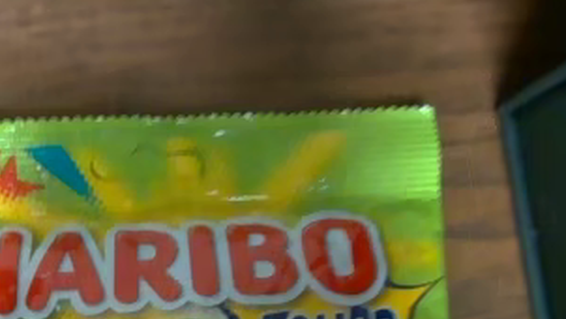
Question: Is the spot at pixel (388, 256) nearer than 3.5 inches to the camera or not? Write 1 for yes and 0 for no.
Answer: 0

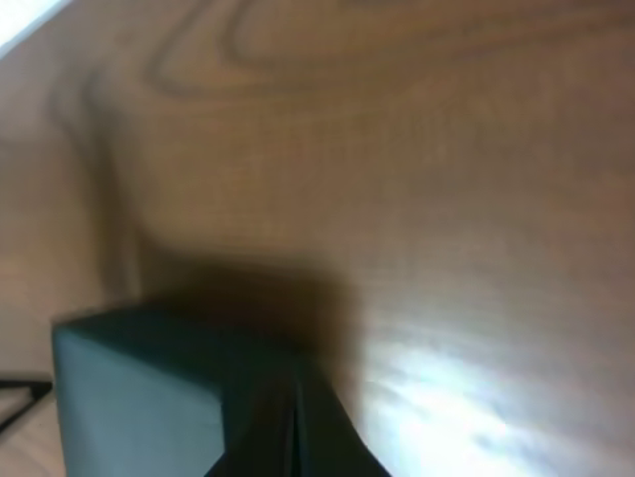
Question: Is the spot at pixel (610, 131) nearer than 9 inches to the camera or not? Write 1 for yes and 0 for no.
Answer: 1

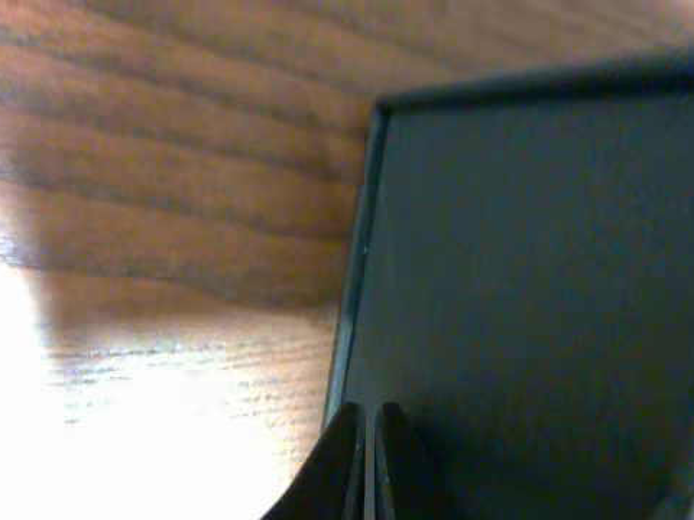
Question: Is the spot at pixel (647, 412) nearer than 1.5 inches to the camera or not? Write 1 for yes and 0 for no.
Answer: 0

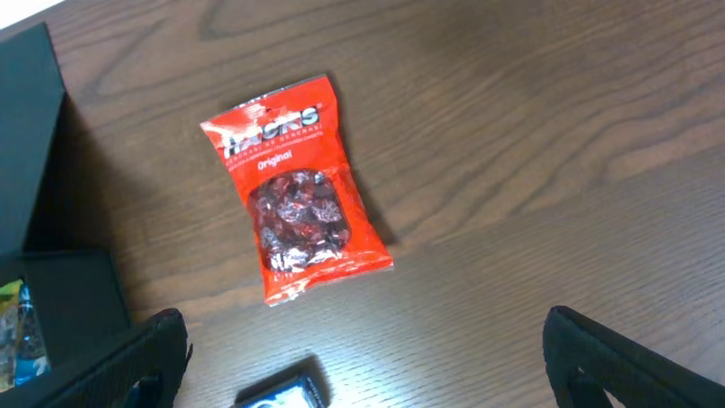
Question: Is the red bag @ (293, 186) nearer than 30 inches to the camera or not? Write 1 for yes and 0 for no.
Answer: 1

